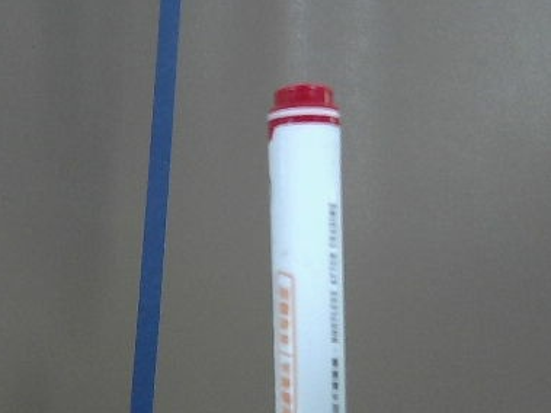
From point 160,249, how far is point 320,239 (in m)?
0.205

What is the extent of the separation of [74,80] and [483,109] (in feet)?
0.694

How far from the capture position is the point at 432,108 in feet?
1.180

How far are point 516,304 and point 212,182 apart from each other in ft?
0.542

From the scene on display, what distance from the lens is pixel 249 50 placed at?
35.8 centimetres

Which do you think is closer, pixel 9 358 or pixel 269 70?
pixel 9 358

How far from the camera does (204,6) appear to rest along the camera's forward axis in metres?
0.360

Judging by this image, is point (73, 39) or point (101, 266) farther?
point (73, 39)

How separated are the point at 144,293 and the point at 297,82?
5.19 inches

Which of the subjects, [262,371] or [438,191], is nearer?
[262,371]

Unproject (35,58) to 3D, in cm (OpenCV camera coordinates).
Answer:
(-12.1, -7.4, 34.6)

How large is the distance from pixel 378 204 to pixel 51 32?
18.8 centimetres

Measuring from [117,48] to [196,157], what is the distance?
7.0 centimetres

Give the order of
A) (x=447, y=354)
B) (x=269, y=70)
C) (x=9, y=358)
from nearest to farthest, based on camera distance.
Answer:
(x=9, y=358), (x=447, y=354), (x=269, y=70)

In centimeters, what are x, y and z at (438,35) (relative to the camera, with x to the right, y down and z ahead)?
(8.7, -9.1, 36.9)

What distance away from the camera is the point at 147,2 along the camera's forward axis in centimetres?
35.7

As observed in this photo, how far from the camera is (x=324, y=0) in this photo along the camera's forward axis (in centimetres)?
36.8

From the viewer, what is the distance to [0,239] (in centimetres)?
32.5

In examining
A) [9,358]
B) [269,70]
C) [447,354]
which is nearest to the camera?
[9,358]

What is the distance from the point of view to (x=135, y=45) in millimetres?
351

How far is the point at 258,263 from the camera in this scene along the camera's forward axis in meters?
0.331

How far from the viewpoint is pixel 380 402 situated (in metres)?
0.326

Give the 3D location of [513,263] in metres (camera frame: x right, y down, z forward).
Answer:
(0.122, 0.029, 0.345)
